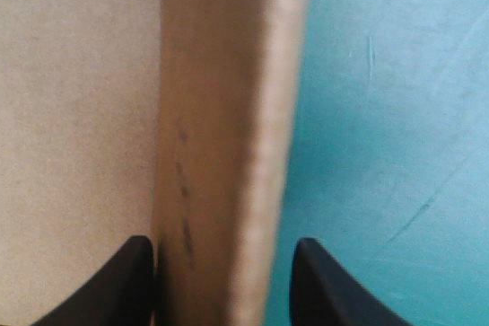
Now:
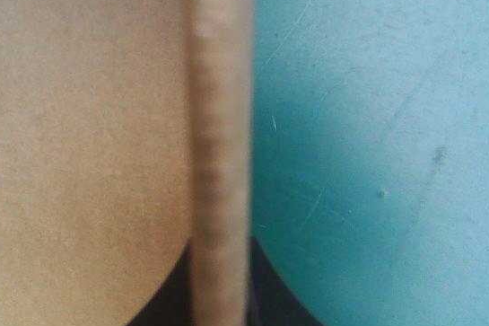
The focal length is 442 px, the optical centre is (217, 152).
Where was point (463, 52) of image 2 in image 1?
out of view
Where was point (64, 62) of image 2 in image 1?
out of view
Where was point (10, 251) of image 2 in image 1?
out of view
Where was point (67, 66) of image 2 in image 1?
out of view
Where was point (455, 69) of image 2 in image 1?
out of view
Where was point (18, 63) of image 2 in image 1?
out of view
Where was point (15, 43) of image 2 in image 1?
out of view
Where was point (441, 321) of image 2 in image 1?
out of view
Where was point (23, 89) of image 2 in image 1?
out of view
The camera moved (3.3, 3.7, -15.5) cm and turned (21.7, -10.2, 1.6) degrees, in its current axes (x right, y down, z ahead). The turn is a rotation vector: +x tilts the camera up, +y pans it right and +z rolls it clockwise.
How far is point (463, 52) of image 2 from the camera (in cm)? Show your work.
Same point in image 1: out of view, so can't triangulate
Depth ≈ 25.4 cm
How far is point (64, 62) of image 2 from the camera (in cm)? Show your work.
Same point in image 1: out of view, so can't triangulate
Depth ≈ 15.0 cm
